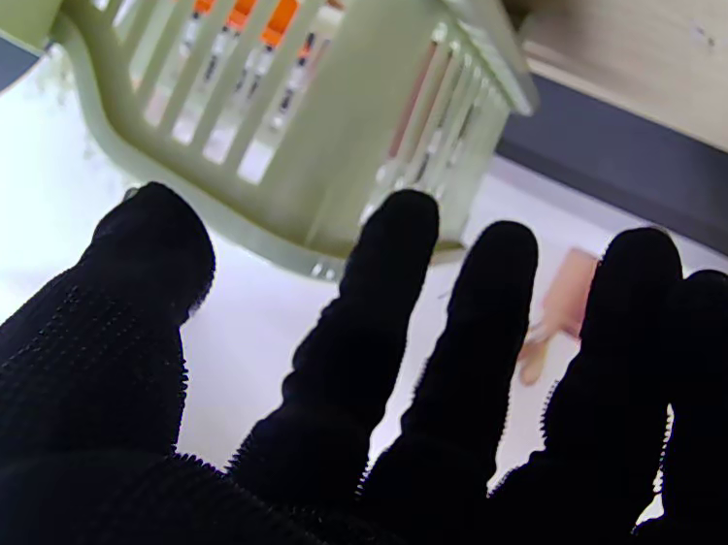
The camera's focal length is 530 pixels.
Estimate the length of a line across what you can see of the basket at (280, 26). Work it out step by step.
True size: about 25.1 cm
Edges: (76, 78), (529, 78)
Size in the image = 529 - 76 = 453 px
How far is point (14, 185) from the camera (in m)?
0.897
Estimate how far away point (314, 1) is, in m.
0.223
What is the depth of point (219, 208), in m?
0.222
